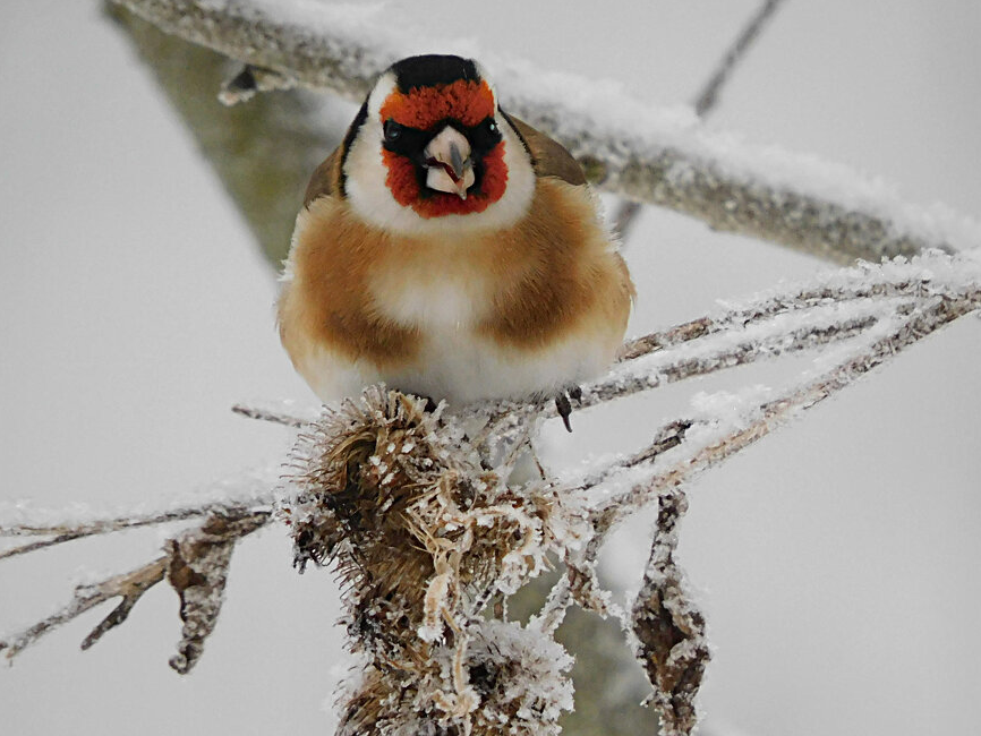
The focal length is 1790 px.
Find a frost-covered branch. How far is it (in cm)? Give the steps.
Location: (180, 570)
Endpoints: (6, 657), (267, 519)
Span in pixels = √((267 - 6)² + (657 - 519)²) = 295 px
Real span ≈ 5.0 cm
Depth = focal length · real span / span in pixels = 1790 · 5.0 / 295 = 30.3 cm
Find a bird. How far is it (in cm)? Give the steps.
Location: (451, 250)
Endpoints: (342, 142), (578, 385)
Span in pixels = √((578 - 342)² + (385 - 142)²) = 339 px
Real span ≈ 6.5 cm
Depth = focal length · real span / span in pixels = 1790 · 6.5 / 339 = 34.3 cm
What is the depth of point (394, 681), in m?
0.280
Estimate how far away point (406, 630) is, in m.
0.279
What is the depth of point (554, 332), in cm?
34.2
